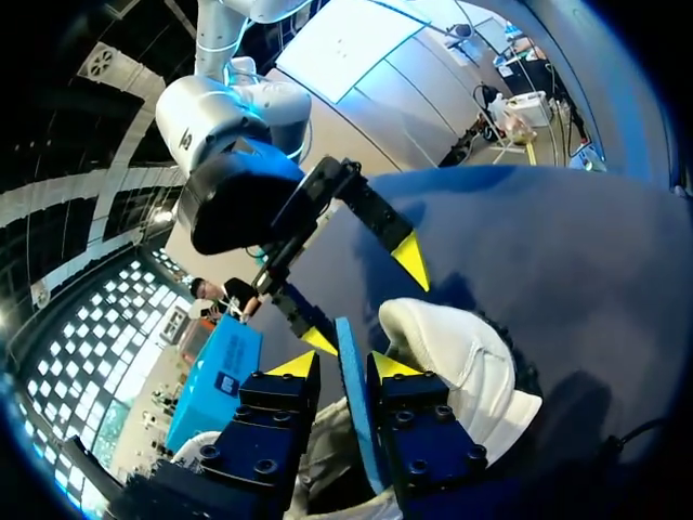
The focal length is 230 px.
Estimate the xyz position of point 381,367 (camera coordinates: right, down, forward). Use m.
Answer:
(0.016, 0.044, 0.091)

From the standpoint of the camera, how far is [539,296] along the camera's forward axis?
136 millimetres

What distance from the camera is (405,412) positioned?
64 mm

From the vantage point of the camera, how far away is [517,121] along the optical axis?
1.15 metres

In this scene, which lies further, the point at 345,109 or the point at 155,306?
the point at 155,306

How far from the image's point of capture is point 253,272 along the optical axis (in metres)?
2.42

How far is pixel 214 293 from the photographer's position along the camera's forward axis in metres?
1.74

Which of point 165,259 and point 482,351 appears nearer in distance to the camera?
point 482,351

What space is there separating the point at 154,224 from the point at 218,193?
308.65 inches

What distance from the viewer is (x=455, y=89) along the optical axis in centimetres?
168.1

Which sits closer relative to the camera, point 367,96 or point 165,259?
point 367,96

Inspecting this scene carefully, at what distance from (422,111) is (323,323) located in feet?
7.72

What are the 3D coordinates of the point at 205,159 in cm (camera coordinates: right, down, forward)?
(-12.1, -9.2, 15.7)

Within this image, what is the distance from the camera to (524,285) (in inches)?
6.10

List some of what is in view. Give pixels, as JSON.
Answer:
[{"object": "blue-edged insole", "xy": [352, 402]}]

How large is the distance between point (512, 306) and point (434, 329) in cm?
13.1

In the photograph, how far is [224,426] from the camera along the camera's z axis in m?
0.31

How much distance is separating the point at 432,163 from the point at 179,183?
21.251 ft
